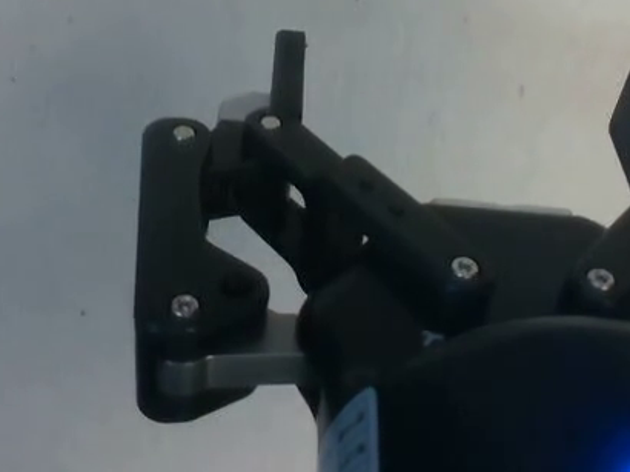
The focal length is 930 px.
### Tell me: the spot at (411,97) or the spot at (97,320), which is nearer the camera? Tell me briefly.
Looks like the spot at (411,97).

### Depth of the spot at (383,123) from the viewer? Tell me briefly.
Close to 38 centimetres.

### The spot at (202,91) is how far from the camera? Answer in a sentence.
It's about 37 centimetres away.

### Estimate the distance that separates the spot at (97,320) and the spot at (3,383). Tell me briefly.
roughly 7 centimetres

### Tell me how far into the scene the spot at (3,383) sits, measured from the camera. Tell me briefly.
Estimated at 48 centimetres.

